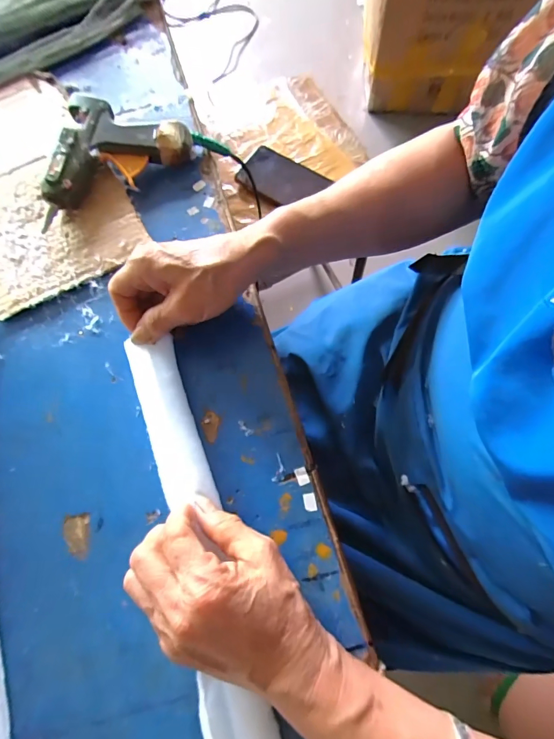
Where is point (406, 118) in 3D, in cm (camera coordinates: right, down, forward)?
(42.0, -81.1, 121.8)

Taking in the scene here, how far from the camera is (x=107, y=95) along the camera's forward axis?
400 mm

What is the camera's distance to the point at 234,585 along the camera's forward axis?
198mm

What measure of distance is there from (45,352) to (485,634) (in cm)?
43.0

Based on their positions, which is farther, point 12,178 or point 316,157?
point 316,157

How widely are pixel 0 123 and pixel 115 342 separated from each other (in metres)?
0.281

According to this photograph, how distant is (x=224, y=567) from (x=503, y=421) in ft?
0.532

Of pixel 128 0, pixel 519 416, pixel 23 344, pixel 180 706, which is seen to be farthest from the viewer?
pixel 128 0

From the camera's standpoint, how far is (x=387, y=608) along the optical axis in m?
0.344

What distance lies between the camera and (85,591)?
26.1cm

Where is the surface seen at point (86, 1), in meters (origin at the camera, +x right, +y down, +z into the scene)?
(-0.212, -0.408, 0.417)

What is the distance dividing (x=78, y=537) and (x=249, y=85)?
1640 millimetres

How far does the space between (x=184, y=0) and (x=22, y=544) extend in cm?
188.9

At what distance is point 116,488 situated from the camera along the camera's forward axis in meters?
0.282

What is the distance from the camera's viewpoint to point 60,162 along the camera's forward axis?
12.86 inches

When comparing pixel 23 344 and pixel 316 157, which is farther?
pixel 316 157

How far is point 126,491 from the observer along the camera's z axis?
28.1 cm

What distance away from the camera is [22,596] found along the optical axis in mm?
261

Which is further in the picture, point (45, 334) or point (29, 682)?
point (45, 334)

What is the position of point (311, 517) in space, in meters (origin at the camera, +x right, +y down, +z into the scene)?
(0.025, 0.106, 0.267)

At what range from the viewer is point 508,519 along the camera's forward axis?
0.222 m

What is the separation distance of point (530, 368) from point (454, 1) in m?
1.182

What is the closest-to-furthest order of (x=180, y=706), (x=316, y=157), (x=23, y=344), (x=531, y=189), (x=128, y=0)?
(x=531, y=189), (x=180, y=706), (x=23, y=344), (x=128, y=0), (x=316, y=157)
